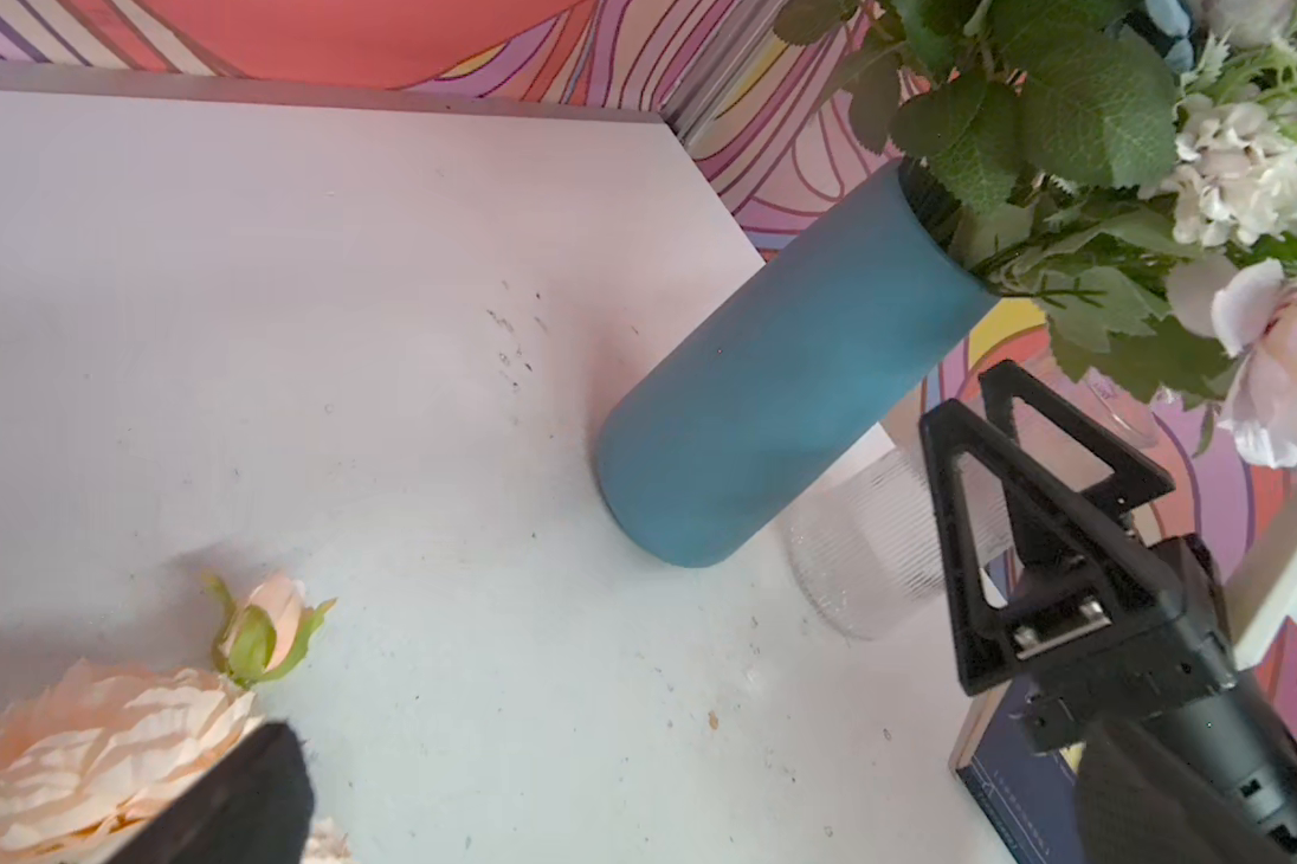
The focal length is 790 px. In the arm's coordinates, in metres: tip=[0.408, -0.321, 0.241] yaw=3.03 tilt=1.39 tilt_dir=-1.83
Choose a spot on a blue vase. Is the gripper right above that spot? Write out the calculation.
Blue vase: at (775, 381)
Where the gripper would land: below the image
Gap right in the image ≈ 0.120 m
Gap up in the image ≈ 0.212 m
Image right, in the arm's axes = (cos(yaw), sin(yaw)) = (cos(3.03), sin(3.03)) = (-0.994, 0.111)
Image up, in the arm's axes = (-sin(yaw), cos(yaw)) = (-0.111, -0.994)
Move = gap right × image right + gap up × image up = 0.120 × (-0.994, 0.111) + 0.212 × (-0.111, -0.994) = (-0.143, -0.197) m
Goal = tip + move = (0.408, -0.321) + (-0.143, -0.197) = (0.265, -0.518) m
Length of the move = √((-0.143)² + (-0.197)²) = 0.243 m
Lined up (within 0.02 m)? 0.243 ≥ 0.02, so no
